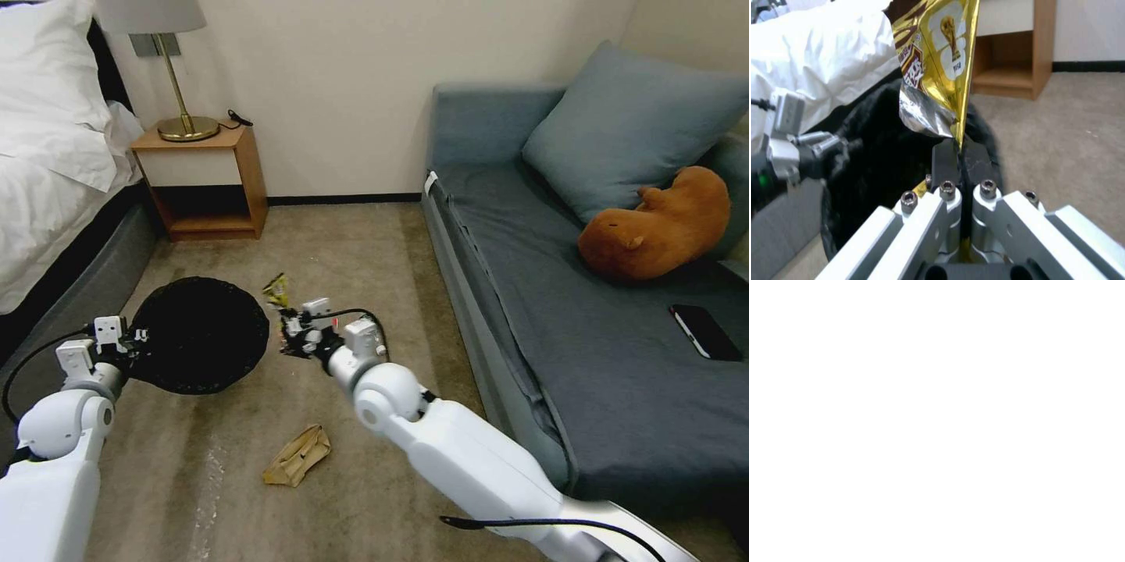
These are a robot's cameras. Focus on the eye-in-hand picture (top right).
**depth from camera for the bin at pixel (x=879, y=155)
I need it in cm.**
35.4

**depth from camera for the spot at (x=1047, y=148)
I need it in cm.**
74.7

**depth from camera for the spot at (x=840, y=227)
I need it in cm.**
30.1

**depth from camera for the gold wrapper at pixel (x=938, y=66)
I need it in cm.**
12.2

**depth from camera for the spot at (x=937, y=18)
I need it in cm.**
11.6

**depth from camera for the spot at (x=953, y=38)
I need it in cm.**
11.7

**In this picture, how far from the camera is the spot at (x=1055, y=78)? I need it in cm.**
112.6

